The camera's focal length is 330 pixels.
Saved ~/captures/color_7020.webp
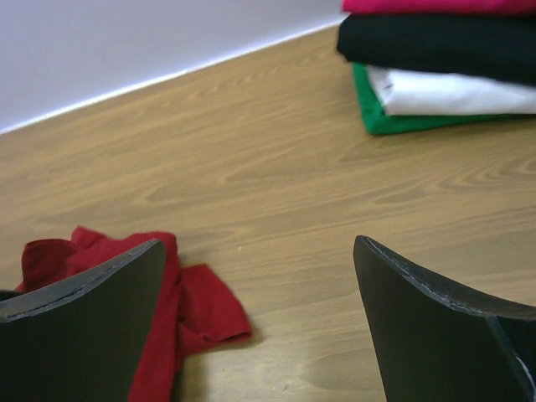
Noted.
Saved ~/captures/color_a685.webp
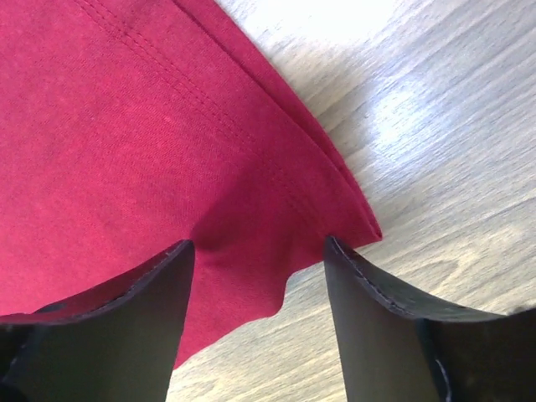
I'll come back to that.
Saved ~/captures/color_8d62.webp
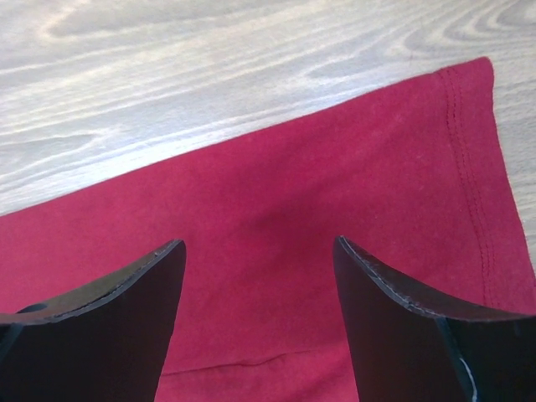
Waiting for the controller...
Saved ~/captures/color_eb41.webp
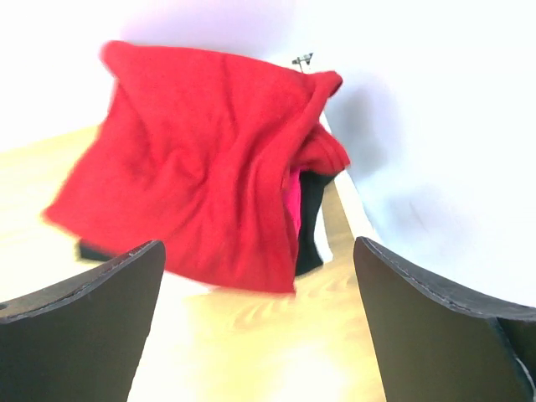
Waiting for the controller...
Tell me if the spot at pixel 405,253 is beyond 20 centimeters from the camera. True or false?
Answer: true
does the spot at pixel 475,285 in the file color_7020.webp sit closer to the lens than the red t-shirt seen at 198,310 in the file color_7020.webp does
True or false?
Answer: true
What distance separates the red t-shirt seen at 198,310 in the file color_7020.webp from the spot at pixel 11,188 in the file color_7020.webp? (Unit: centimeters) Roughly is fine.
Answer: ~42 centimeters
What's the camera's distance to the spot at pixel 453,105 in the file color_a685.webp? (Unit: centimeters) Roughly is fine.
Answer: ~12 centimeters
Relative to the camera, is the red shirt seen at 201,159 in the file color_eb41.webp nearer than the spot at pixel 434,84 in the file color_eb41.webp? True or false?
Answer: false
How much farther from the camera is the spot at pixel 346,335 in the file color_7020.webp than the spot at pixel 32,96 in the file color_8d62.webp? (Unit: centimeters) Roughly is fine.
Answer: 4 centimeters
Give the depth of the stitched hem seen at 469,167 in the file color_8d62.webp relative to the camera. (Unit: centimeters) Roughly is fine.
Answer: ~19 centimeters
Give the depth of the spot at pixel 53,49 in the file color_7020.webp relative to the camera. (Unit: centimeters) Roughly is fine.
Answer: ~51 centimeters
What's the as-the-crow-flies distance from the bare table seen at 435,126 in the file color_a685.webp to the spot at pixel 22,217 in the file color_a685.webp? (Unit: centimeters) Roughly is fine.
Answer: ~19 centimeters
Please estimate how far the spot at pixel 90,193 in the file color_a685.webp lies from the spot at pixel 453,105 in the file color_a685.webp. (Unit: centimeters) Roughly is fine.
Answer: ~16 centimeters
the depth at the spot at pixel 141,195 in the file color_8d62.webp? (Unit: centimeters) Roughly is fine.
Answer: ~21 centimeters
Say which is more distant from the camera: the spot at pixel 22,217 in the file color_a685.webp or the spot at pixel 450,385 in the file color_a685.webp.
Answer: the spot at pixel 22,217 in the file color_a685.webp
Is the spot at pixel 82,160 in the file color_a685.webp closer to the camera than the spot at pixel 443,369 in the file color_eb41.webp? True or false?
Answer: false
